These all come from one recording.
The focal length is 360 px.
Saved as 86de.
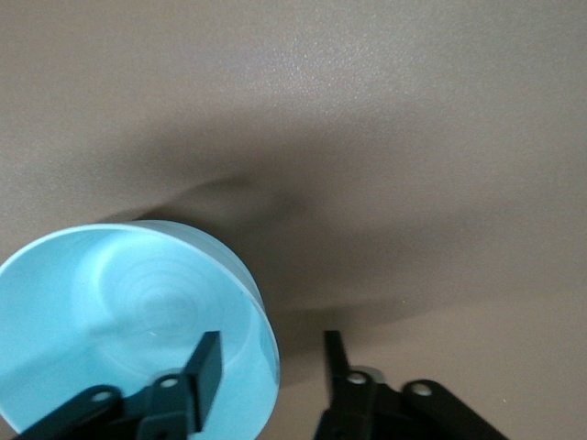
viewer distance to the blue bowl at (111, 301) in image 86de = 18.2 cm
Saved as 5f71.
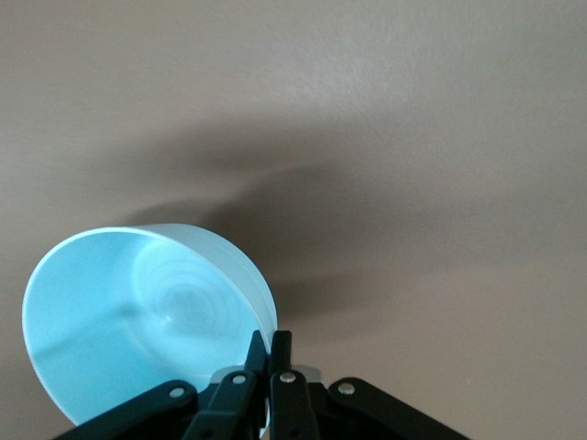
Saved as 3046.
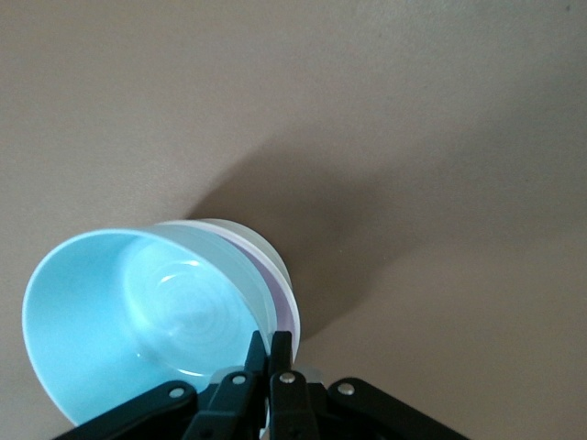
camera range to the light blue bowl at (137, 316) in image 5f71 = 19.8 cm
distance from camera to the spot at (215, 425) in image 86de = 16.4 cm
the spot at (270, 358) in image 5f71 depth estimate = 13.5 cm
